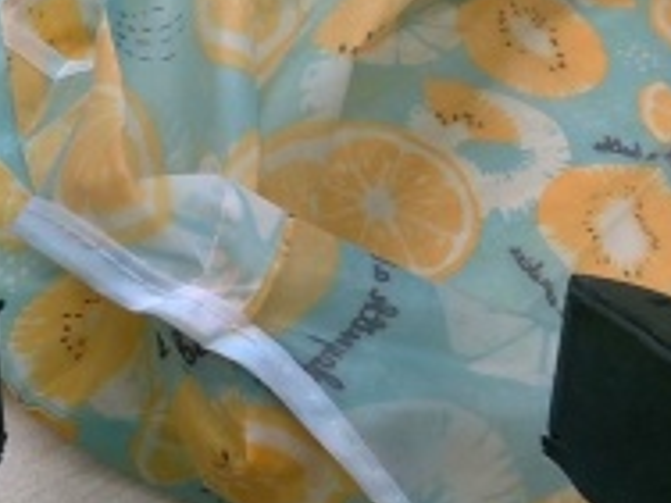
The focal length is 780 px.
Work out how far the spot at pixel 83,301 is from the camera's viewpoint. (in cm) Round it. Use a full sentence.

Relative to the camera, the spot at pixel 83,301 sits at a depth of 16 cm.

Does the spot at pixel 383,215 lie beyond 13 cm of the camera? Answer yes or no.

yes

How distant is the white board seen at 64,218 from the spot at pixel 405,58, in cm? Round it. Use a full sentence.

I can't see the white board here.

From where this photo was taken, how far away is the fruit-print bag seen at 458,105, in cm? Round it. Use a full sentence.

From the look of it, the fruit-print bag seen at 458,105 is 24 cm from the camera.

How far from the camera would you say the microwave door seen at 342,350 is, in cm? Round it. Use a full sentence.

No microwave door in view, so I can't say.

